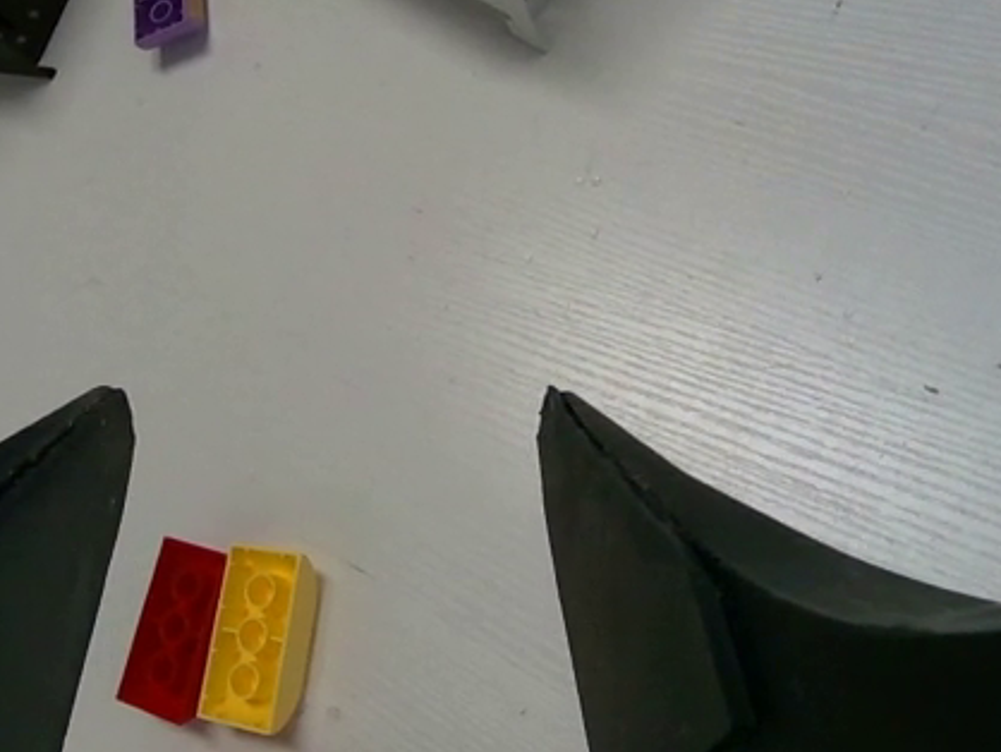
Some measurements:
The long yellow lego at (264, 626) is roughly 37 mm across.
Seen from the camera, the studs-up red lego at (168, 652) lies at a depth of 359 mm.
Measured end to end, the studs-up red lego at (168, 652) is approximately 64 mm.
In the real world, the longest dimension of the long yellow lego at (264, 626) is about 64 mm.
